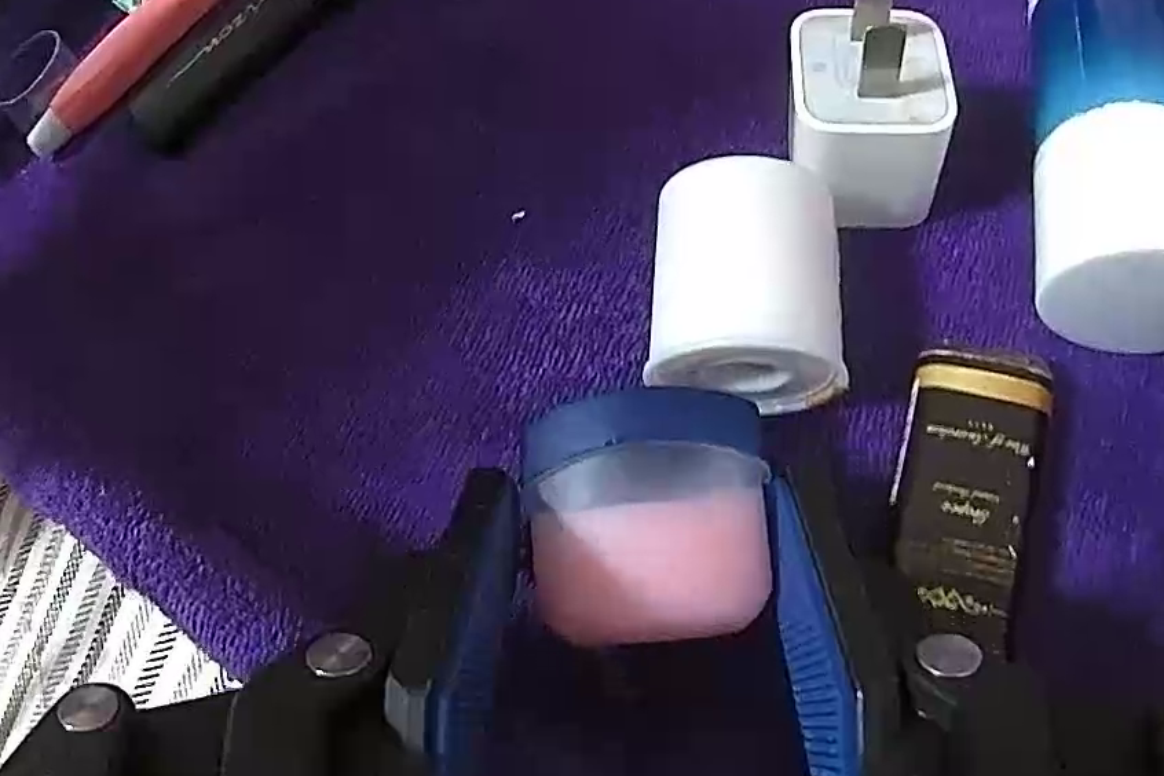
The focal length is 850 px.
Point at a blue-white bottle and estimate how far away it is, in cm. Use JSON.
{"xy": [1128, 145], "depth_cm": 10.9}
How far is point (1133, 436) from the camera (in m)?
0.121
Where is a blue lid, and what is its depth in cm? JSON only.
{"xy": [645, 424], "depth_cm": 11.4}
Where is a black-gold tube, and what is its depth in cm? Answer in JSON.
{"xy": [970, 489], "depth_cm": 11.4}
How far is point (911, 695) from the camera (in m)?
0.073
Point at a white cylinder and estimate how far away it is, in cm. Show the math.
Position in the image: (743, 268)
Edge pixels: (743, 398), (765, 157)
Apparent span = √((765 − 743)² + (398 − 157)²) = 242 px
Real span ≈ 3.5 cm
Depth = focal length × real span / apparent span = 850 × 3.5 / 242 = 12.3 cm
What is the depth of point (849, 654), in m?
0.077
